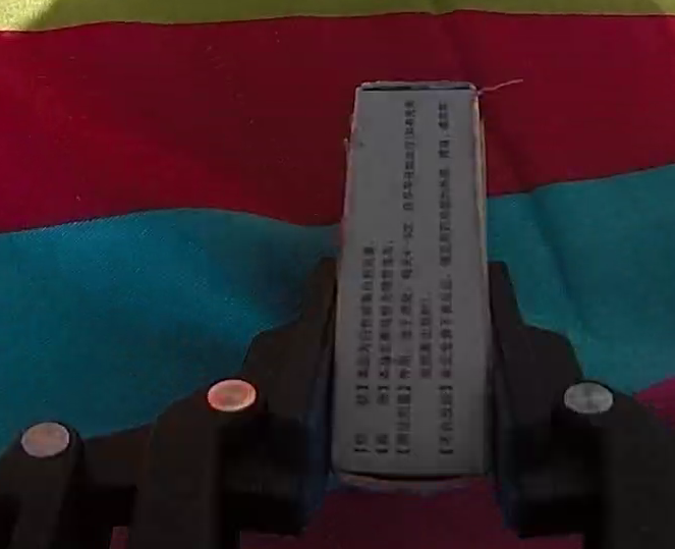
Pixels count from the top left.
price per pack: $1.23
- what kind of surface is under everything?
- it's a colorful cloth with wide bands of red, teal and yellow-green.
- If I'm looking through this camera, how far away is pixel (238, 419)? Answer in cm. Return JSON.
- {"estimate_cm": 8.3}
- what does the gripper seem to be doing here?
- it seems to be gripping a small box with printed text on it.
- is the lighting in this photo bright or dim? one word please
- dim
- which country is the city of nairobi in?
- it's in kenya
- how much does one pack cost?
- one pack costs $1.23.
